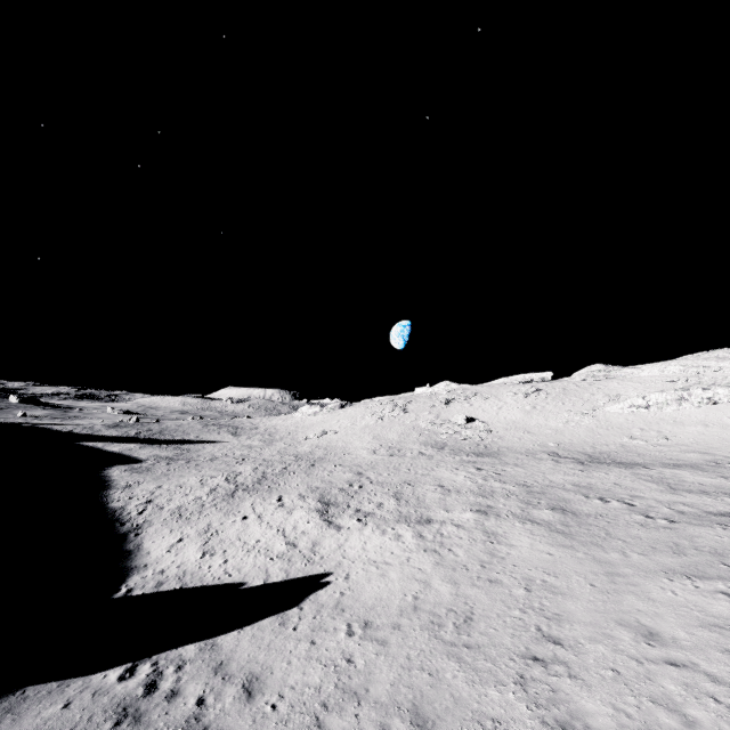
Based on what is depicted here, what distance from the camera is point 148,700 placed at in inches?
338

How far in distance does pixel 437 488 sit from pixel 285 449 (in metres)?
28.5

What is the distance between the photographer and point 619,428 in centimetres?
4050

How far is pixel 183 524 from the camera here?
22.9 metres

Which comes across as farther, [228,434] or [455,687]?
[228,434]

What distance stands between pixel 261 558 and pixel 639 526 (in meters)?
17.2

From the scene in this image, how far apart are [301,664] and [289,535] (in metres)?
11.5

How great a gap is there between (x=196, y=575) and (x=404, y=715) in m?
12.5

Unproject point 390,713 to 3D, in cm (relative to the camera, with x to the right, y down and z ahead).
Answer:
(51, 697, 730)

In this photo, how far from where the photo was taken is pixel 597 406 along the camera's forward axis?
47125mm

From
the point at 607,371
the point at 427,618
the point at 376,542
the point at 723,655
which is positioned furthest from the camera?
the point at 607,371

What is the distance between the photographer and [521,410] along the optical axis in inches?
2026

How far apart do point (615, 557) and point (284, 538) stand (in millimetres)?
15313

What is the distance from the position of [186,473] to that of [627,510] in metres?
34.5

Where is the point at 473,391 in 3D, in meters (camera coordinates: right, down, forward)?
(18.84, 4.64, 63.12)

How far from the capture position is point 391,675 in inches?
333

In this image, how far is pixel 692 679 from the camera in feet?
23.2

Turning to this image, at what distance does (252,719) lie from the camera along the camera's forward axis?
25.1 feet

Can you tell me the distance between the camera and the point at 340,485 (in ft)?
94.7

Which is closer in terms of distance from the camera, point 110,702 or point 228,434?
point 110,702

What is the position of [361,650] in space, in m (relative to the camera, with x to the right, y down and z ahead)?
(-0.11, 7.57, 9.66)

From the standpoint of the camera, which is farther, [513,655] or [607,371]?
[607,371]

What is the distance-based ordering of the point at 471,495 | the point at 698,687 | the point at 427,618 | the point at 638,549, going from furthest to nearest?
the point at 471,495 → the point at 638,549 → the point at 427,618 → the point at 698,687
